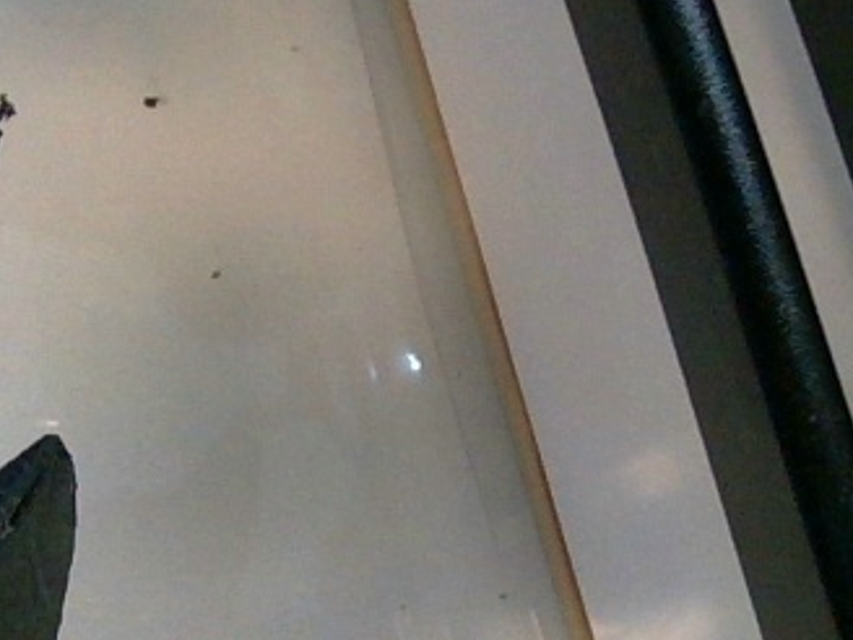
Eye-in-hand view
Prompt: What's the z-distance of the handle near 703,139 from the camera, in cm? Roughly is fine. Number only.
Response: 8

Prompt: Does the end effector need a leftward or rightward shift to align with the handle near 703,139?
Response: right

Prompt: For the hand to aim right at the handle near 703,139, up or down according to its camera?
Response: up

